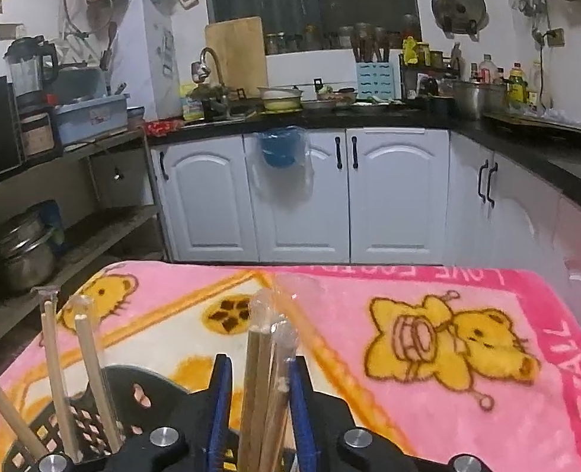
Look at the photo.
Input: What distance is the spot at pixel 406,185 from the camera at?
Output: 1.401 m.
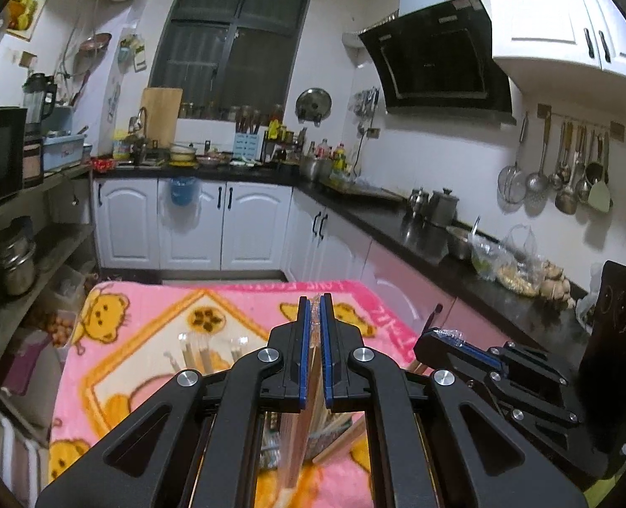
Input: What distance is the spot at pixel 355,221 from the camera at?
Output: 0.956 m.
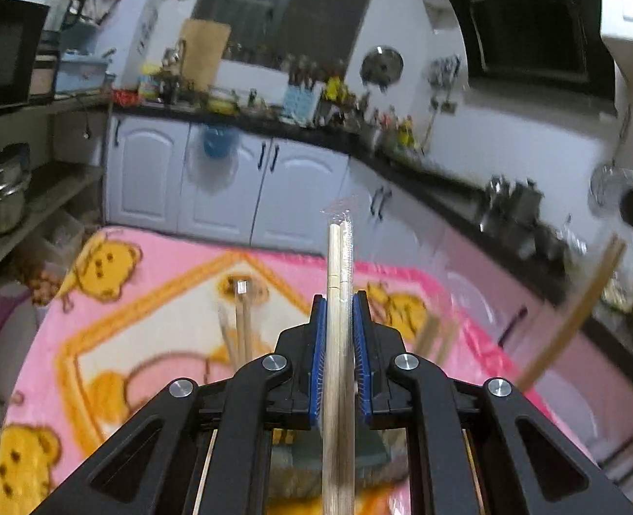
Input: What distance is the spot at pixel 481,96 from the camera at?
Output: 1.307 m.
